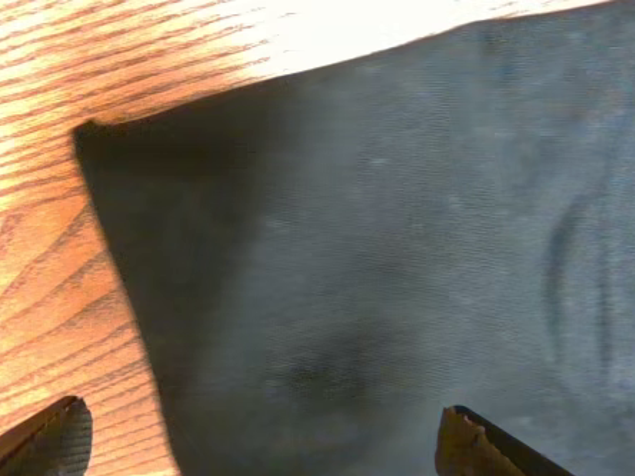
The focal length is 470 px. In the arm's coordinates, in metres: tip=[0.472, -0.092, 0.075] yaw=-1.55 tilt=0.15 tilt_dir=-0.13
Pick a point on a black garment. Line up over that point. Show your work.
Black garment: pixel (414, 223)
Going straight down, the gripper lands at: (260, 284)
Error right in the image ~ 0.054 m
Error up in the image ~ 0.023 m
Image right, in the arm's axes = (cos(yaw), sin(yaw)) = (cos(-1.55), sin(-1.55)) = (0.021, -1.000)
Image up, in the arm's axes = (-sin(yaw), cos(yaw)) = (1.000, 0.021)
Move = error right * image right + error up * image up = 0.054 * (0.021, -1.000) + 0.023 * (1.000, 0.021) = (0.024, -0.054) m
Target = tip + move = (0.472, -0.092) + (0.024, -0.054) = (0.496, -0.146) m
Distance to move = sqrt(0.024**2 + (-0.054)**2) = 0.059 m
Lined up to begin with (within 0.02 m)? 0.059 >= 0.02, so no
